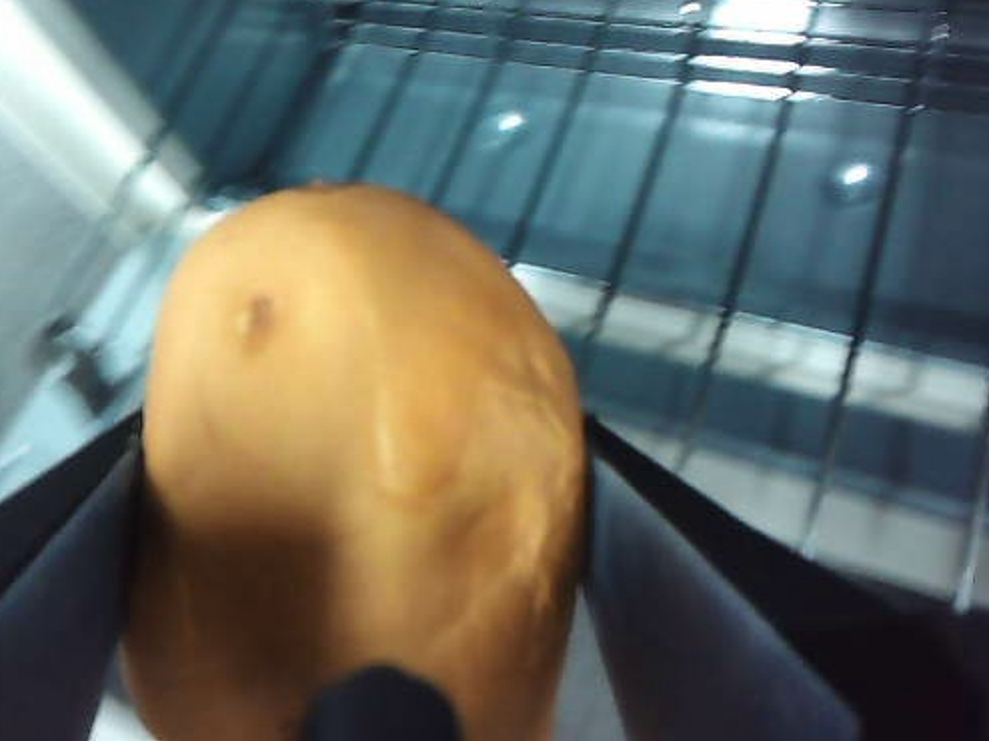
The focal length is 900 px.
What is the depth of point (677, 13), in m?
0.279
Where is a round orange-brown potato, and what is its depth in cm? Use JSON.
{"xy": [365, 451], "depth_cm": 9.0}
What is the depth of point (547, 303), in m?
0.245
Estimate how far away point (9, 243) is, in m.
0.362
